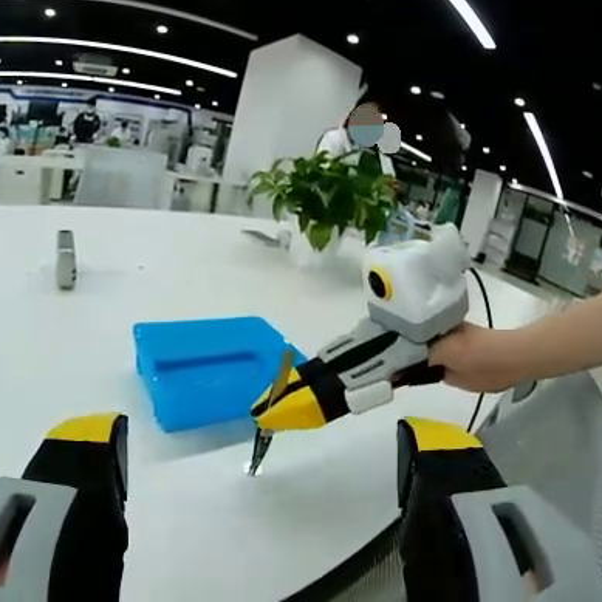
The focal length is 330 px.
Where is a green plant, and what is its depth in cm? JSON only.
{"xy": [331, 192], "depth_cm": 72.8}
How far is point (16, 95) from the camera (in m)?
3.62
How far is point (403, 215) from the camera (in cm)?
82.8
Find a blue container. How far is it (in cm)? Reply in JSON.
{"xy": [205, 370], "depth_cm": 36.5}
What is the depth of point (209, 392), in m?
0.27
